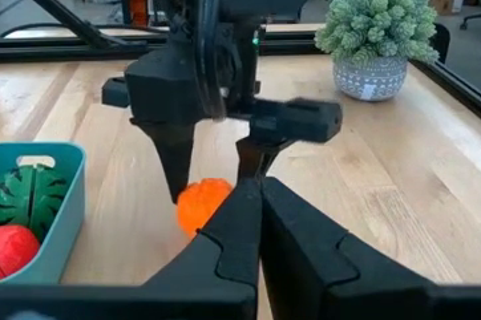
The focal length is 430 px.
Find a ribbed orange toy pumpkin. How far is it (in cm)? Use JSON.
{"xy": [202, 197], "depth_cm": 33.0}
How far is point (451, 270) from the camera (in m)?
0.317
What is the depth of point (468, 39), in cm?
333.3
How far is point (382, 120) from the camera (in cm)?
52.5
